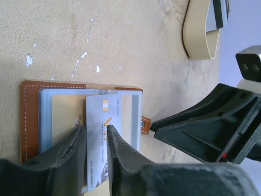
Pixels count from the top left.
Operator: Depth of the pale credit card @ (102,123) from the viewer, in centimetres?
Robot: Roughly 17.0 centimeters
Operator: What's the sideways correction so the jaws line up with the pale credit card @ (102,123), in centimetres?
Robot: Right 0.5 centimeters
